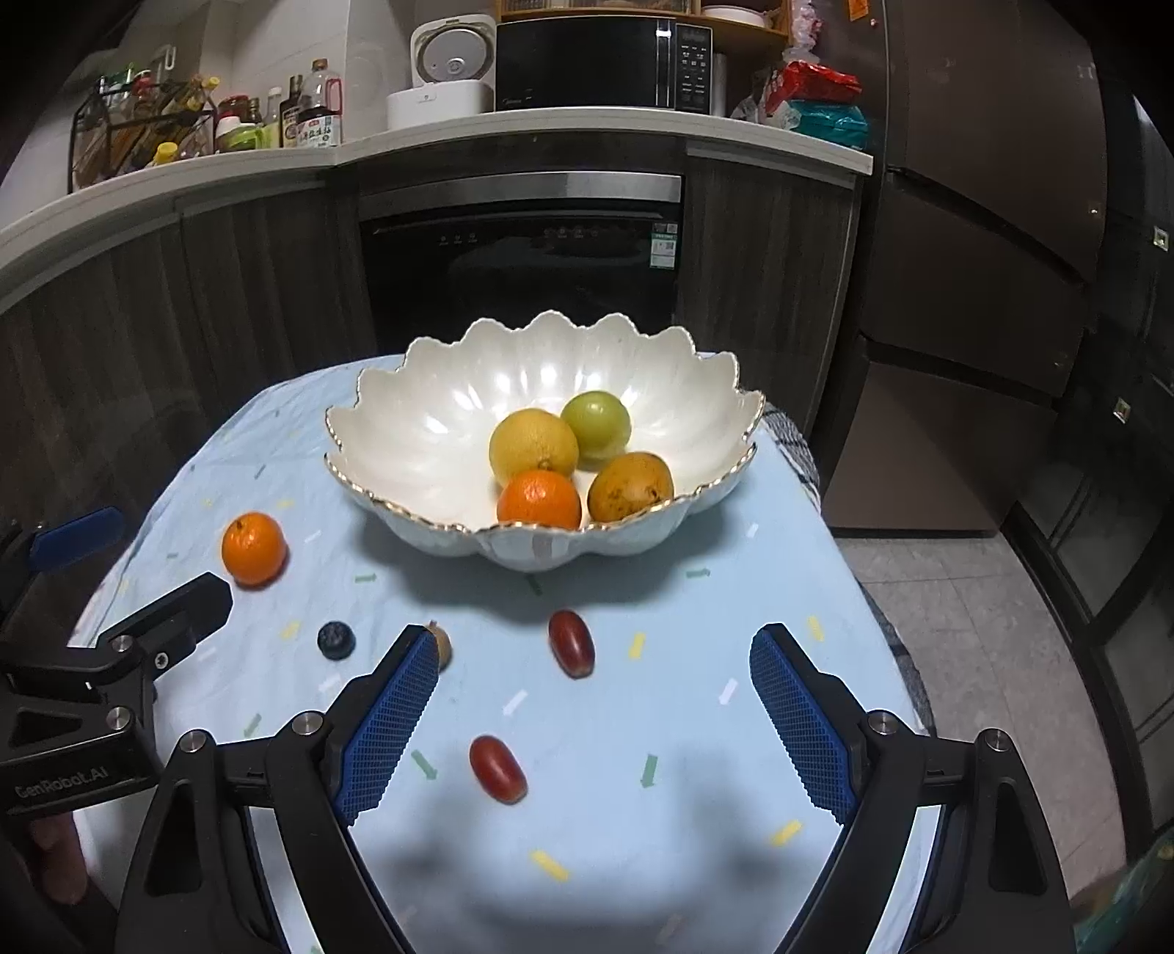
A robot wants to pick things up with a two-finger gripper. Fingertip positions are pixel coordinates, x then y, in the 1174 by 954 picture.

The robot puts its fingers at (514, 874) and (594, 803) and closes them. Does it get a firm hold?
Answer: No

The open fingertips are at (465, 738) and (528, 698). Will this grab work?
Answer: No

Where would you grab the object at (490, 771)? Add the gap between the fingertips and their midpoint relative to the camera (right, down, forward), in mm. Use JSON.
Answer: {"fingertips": [[459, 797], [537, 745]], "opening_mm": 40, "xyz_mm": [-38, 108, 157]}

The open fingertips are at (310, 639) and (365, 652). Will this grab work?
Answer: Yes

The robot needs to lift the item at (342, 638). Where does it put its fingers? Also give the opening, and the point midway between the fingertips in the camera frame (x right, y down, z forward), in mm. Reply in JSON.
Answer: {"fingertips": [[307, 666], [368, 622]], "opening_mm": 43, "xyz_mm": [-133, 73, 200]}

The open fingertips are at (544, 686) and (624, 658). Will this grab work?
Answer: No

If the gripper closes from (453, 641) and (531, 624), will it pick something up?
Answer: No

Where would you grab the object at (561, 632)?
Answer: [[530, 657], [612, 638]]

